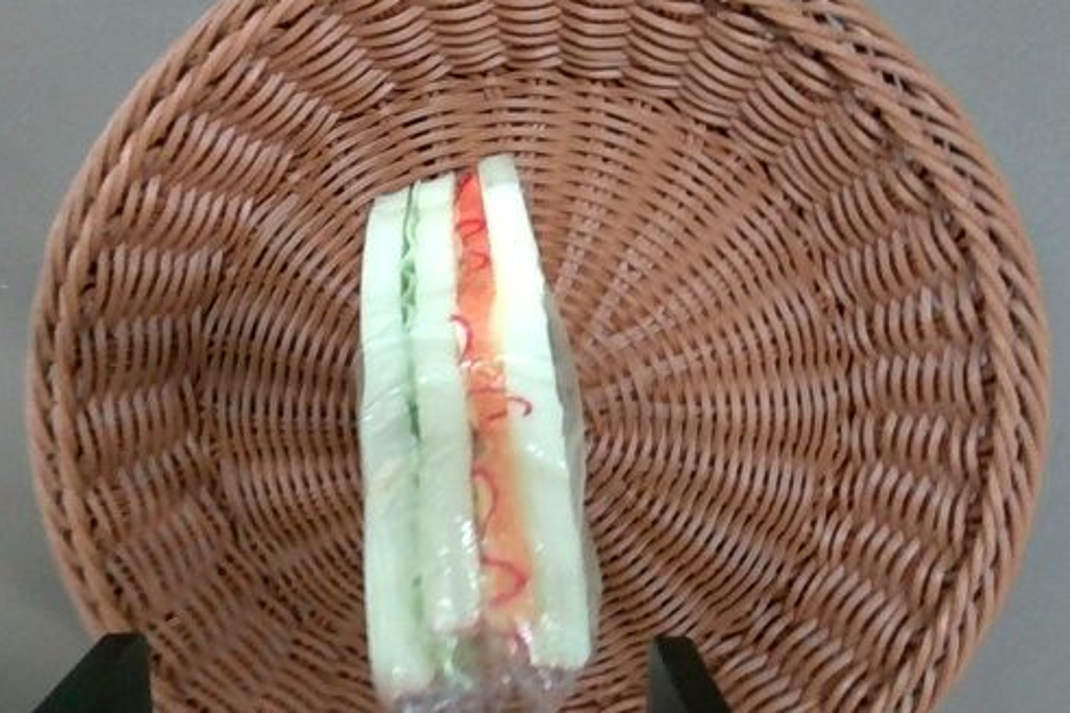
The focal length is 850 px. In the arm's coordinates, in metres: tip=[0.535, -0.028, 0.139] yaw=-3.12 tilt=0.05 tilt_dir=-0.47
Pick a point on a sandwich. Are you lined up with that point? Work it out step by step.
Sandwich: pixel (473, 434)
Going straight down, the gripper lands at: (412, 620)
Offset right in the picture ≈ 0.013 m
Offset up in the picture ≈ 0.034 m
Picture right, in the arm's axes = (cos(yaw), sin(yaw)) = (cos(-3.12), sin(-3.12)) = (-1.000, -0.022)
Picture up, in the arm's axes = (-sin(yaw), cos(yaw)) = (0.022, -1.000)
Move = offset right × picture right + offset up × picture up = 0.013 × (-1.000, -0.022) + 0.034 × (0.022, -1.000) = (-0.012, -0.034) m
Target = tip + move = (0.535, -0.028) + (-0.012, -0.034) = (0.523, -0.062) m
Length of the move = √((-0.012)² + (-0.034)²) = 0.036 m
Lined up (within 0.02 m)? 0.036 ≥ 0.02, so no
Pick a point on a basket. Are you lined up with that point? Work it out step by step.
Basket: pixel (116, 234)
Going straight down, the gripper lands at: (412, 620)
Offset right in the picture ≈ -0.093 m
Offset up in the picture ≈ 0.082 m
Picture right, in the arm's axes = (cos(yaw), sin(yaw)) = (cos(-3.12), sin(-3.12)) = (-1.000, -0.022)
Picture up, in the arm's axes = (-sin(yaw), cos(yaw)) = (0.022, -1.000)
Move = offset right × picture right + offset up × picture up = -0.093 × (-1.000, -0.022) + 0.082 × (0.022, -1.000) = (0.095, -0.080) m
Target = tip + move = (0.535, -0.028) + (0.095, -0.080) = (0.630, -0.108) m
Length of the move = √(0.095² + (-0.080)²) = 0.124 m
Lined up (within 0.02 m)? 0.124 ≥ 0.02, so no
